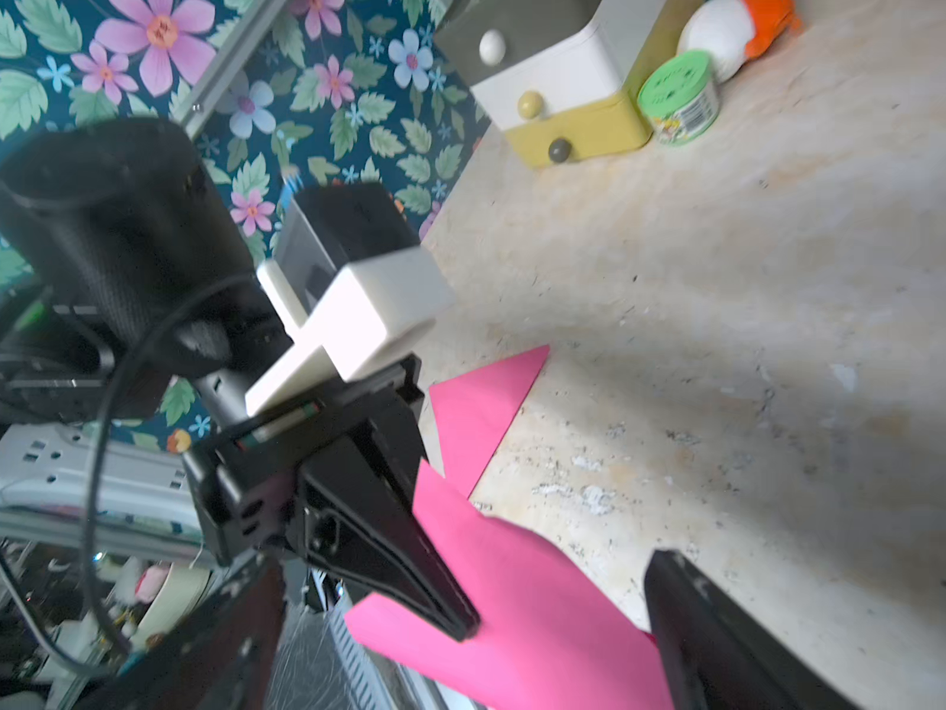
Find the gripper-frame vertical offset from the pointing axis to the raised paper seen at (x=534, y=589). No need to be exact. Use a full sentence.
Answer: The gripper's vertical error to the raised paper seen at (x=534, y=589), expressed in its own frame, is 3 cm down.
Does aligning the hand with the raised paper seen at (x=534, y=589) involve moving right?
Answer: Yes.
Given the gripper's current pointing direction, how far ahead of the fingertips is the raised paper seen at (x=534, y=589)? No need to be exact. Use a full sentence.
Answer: Ignoring sideways offset, the raised paper seen at (x=534, y=589) is ahead of the fingertips along the tool axis by 2 cm.
